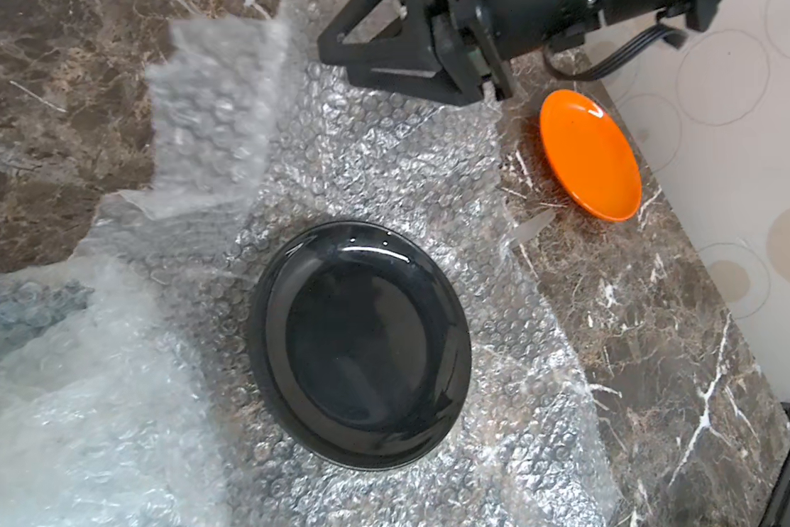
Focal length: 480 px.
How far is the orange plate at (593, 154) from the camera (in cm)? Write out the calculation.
Physical size ≈ 15.1 cm
Edges: (554, 91), (624, 221)
Size in pixels = sqrt((624 - 554)^2 + (221 - 91)^2) = 148 px
Depth = focal length * physical size / size in pixels = 480 * 15.1 / 148 = 49.0 cm
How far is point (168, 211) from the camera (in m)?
0.28
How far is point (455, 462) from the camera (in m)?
0.32
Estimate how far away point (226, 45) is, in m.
0.34
